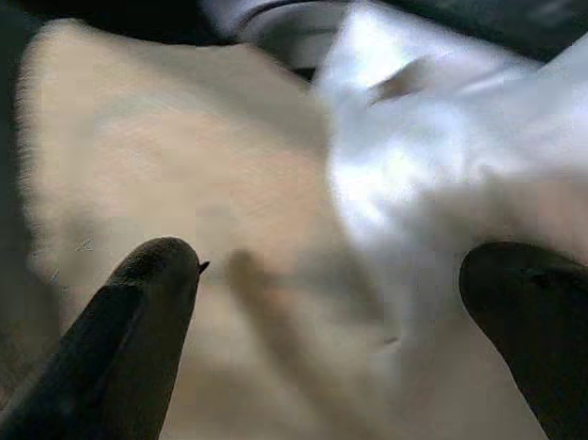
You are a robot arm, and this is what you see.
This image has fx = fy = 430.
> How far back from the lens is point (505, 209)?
9.5 centimetres
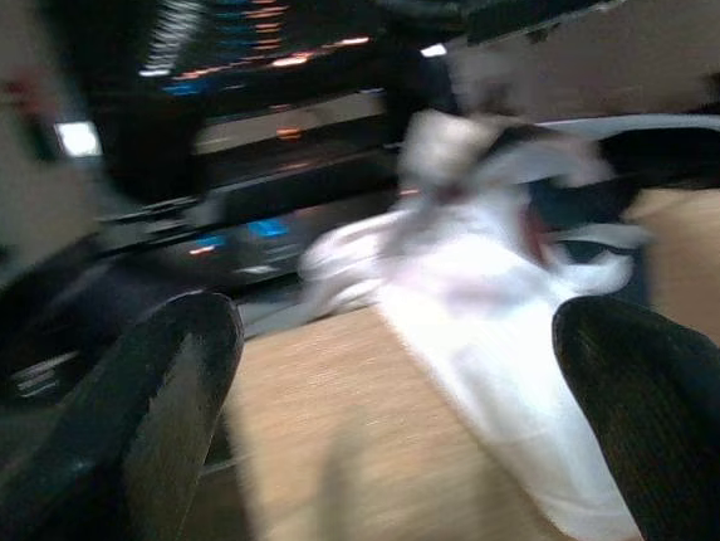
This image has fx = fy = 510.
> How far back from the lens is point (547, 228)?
25.7 centimetres
